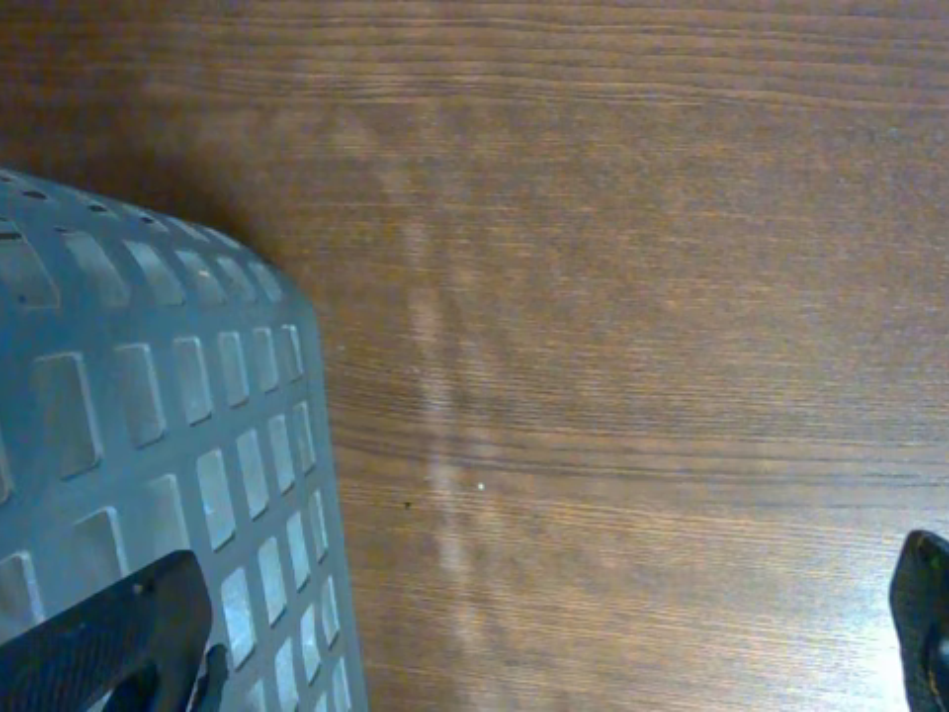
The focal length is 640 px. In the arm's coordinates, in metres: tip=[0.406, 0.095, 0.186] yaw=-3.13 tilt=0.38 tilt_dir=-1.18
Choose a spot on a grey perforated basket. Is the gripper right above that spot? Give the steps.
Grey perforated basket: at (113, 406)
Where the gripper would land: (595, 387)
Gap right in the image ≈ -0.107 m
Gap up in the image ≈ 0.014 m, ignoring height (the point only appears below the landing spot because of the viewpoint)
Image right, in the arm's axes = (cos(yaw), sin(yaw)) = (cos(-3.13), sin(-3.13)) = (-1.000, -0.012)
Image up, in the arm's axes = (-sin(yaw), cos(yaw)) = (0.012, -1.000)
Move = gap right · image right + gap up · image up = -0.107 · (-1.000, -0.012) + 0.014 · (0.012, -1.000) = (0.107, -0.013) m
Goal = tip + move = (0.406, 0.095) + (0.107, -0.013) = (0.513, 0.082) m
Distance to move = √(0.107² + (-0.013)²) = 0.108 m
Lined up (within 0.02 m)? 0.108 ≥ 0.02, so no
